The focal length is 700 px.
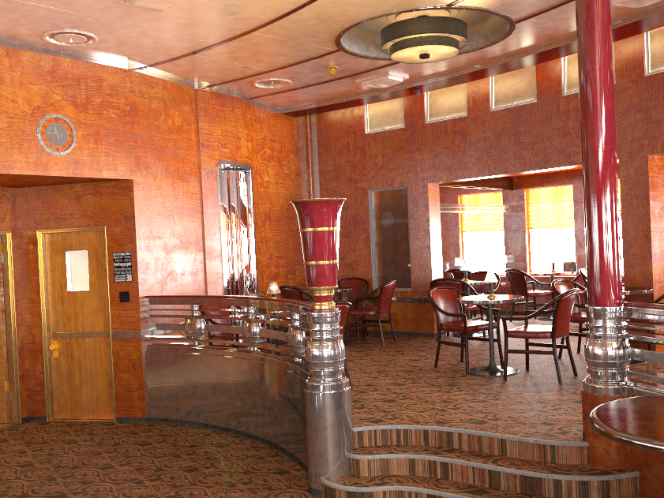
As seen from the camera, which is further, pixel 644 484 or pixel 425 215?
pixel 425 215

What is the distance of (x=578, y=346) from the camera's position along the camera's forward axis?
7.54 meters

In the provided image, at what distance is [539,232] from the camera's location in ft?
37.0

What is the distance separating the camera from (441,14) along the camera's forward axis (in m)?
6.49

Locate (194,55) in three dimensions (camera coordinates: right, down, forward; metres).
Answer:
(-1.34, -1.88, 6.83)

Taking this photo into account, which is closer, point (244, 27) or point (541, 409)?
point (541, 409)

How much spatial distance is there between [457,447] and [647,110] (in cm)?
422

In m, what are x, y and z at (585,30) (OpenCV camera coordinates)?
(1.56, -1.34, 4.30)

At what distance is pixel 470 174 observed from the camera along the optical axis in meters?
8.84

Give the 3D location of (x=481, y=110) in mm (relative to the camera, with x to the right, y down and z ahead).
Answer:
(1854, -1716, 8696)

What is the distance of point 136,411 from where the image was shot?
7.08 metres

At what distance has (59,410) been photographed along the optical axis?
7377mm

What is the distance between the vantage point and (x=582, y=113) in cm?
436

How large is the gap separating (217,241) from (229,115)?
1.53 m

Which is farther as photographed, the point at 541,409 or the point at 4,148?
the point at 4,148

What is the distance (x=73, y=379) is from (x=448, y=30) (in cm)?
511

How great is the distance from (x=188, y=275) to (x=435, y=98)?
13.2 ft

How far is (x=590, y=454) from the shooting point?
14.2 ft

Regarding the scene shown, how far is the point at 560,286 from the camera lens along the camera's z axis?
7455 mm

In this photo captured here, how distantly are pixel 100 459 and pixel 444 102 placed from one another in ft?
19.6

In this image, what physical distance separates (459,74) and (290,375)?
4.21 m

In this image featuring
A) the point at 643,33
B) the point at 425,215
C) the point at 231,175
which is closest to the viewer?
the point at 643,33

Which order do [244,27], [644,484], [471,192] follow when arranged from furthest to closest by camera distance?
[471,192] > [244,27] > [644,484]
